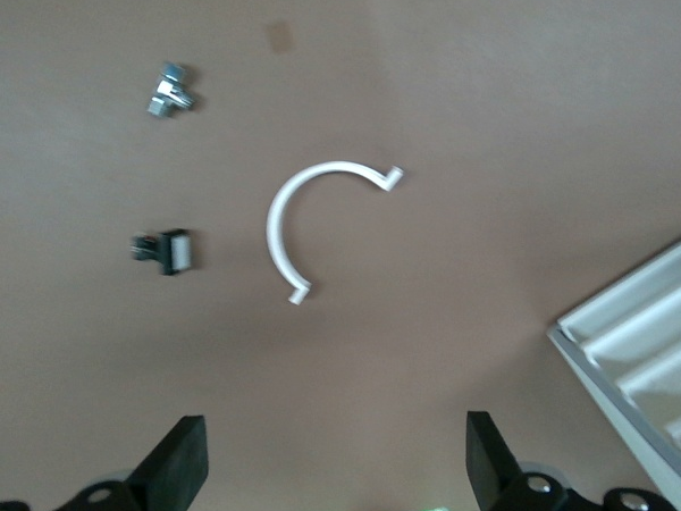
the white curved strip at 387,182 lateral position vs fingertips (centimetres) = 3 to the right
the white curved strip at 387,182 vertical offset from gripper line, gripper frame (centimetres) = 11 up
